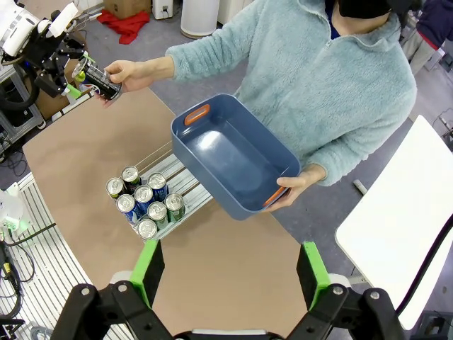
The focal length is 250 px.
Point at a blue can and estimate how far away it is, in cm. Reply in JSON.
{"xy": [144, 193], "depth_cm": 66.6}
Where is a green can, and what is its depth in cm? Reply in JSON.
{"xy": [175, 205], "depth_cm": 66.7}
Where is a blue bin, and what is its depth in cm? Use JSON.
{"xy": [224, 145], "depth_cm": 66.3}
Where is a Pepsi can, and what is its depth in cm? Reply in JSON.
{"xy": [126, 205], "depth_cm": 64.4}
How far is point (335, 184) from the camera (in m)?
2.00
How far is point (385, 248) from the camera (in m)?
0.86
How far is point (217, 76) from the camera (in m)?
2.29
